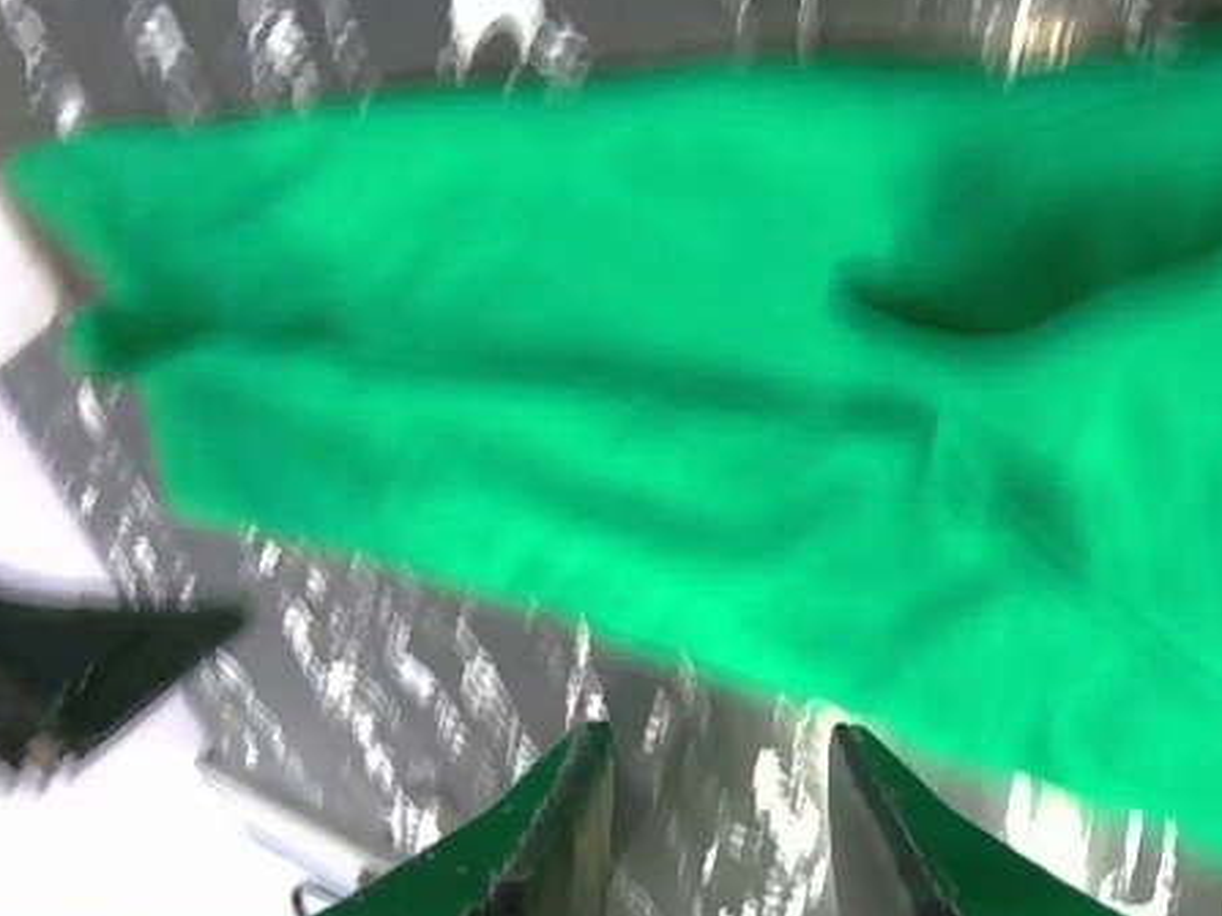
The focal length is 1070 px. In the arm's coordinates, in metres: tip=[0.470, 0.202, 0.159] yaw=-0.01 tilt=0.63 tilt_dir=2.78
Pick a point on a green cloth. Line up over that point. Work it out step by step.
Green cloth: at (1105, 425)
Going straight down, the gripper lands at: (1068, 373)
Gap right in the picture ~ 0.010 m
Gap up in the picture ~ -0.010 m
Picture right, in the arm's axes = (cos(yaw), sin(yaw)) = (cos(-0.01), sin(-0.01)) = (1.000, -0.010)
Picture up, in the arm's axes = (-sin(yaw), cos(yaw)) = (0.010, 1.000)
Move = gap right * picture right + gap up * picture up = 0.010 * (1.000, -0.010) + (-0.010) * (0.010, 1.000) = (0.010, -0.010) m
New position = tip + move = (0.470, 0.202) + (0.010, -0.010) = (0.480, 0.192) m
Distance to move = sqrt(0.010**2 + (-0.010)**2) = 0.014 m
Lined up to begin with (within 0.02 m)? 0.014 < 0.02, so yes
